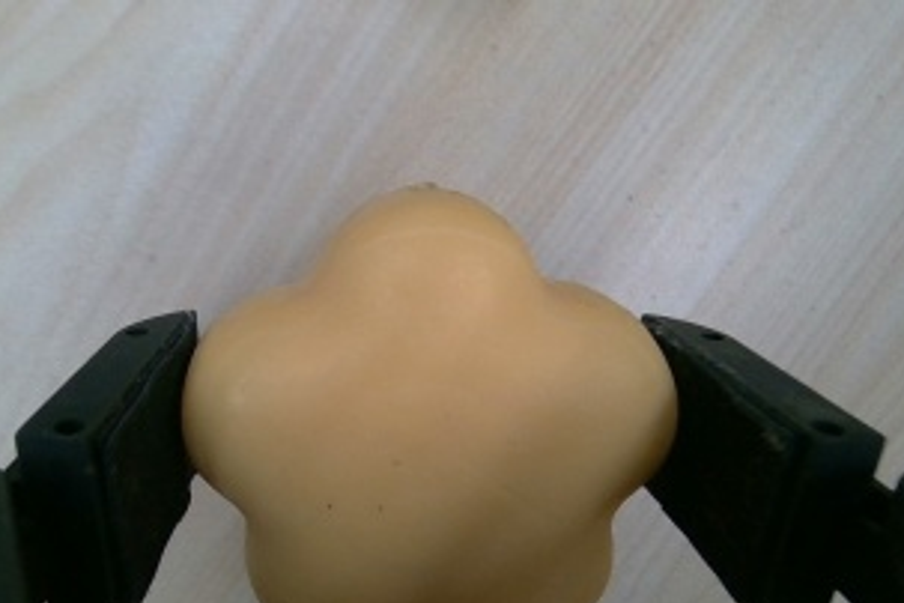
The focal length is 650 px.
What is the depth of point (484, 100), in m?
0.147
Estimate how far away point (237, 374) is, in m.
0.070
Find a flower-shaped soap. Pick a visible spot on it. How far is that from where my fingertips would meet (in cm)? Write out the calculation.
Where the fingertips would meet: at (434, 370), depth ~ 11.2 cm
Flower-shaped soap: at (431, 398), depth ~ 6.9 cm
Ahead = object depth - fingertip depth = 6.9 - 11.2 = -4.3 cm
Right of the fingertips ~ -0.4 cm
Down from the fingertips ~ 0.2 cm
Distance = sqrt(ahead**2 + right**2 + down**2) = sqrt((-4.3)**2 + (-0.4)**2 + 0.2**2) = 4.3 cm
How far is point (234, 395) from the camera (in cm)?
7.0
